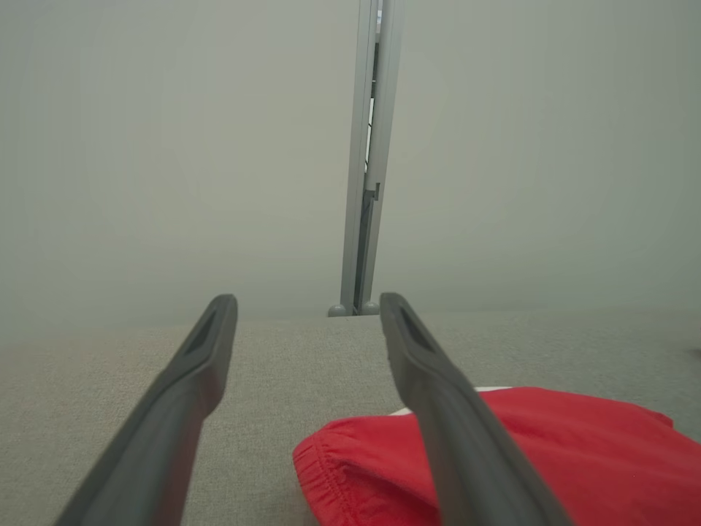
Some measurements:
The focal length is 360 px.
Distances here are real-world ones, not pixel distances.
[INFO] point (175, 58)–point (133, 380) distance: 51.7 cm
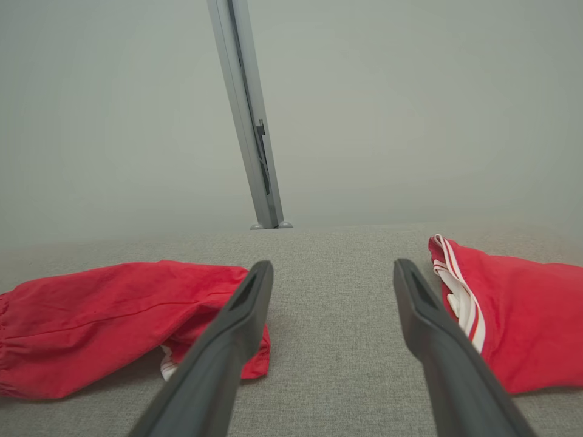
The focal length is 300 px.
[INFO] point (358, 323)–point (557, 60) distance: 66.4 cm
